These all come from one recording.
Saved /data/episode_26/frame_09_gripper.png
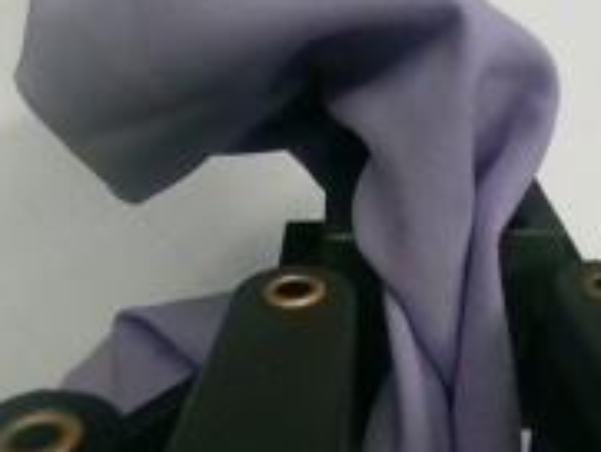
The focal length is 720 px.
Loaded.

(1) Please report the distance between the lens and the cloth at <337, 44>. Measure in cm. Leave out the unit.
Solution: 9.6
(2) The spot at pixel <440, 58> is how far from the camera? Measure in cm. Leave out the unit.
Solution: 9.2
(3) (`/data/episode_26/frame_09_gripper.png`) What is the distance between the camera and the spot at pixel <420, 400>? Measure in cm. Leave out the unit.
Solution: 8.2
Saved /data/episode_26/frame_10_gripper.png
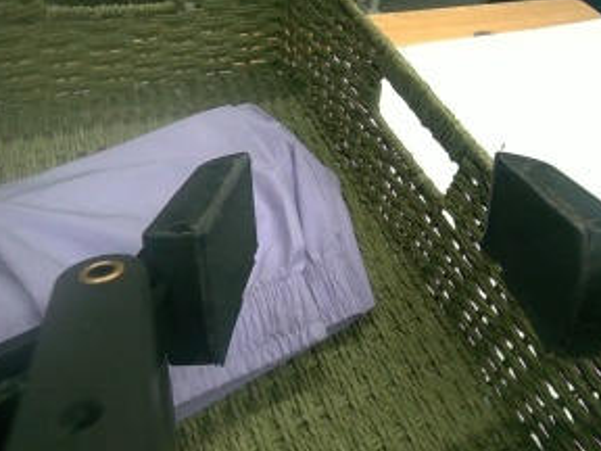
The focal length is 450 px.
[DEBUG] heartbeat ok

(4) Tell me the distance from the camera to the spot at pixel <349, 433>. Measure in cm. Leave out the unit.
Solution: 23.0
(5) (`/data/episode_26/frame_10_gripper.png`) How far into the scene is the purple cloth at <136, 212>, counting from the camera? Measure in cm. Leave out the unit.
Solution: 24.2
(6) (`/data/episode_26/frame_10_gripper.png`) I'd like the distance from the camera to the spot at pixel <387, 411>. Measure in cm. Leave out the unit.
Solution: 23.6
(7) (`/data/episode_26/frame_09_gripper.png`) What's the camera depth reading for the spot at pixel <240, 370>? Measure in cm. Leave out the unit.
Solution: 6.7
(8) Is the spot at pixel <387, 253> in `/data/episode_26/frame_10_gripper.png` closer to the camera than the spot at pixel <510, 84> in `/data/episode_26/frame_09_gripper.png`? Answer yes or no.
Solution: No
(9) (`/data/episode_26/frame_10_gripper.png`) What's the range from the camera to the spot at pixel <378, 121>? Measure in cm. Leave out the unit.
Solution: 27.8
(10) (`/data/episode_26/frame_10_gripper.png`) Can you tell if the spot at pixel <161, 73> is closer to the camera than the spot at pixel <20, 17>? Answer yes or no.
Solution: No
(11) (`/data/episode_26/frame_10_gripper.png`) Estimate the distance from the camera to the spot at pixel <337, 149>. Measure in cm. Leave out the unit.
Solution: 34.9
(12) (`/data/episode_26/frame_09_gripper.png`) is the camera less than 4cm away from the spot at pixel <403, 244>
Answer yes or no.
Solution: No
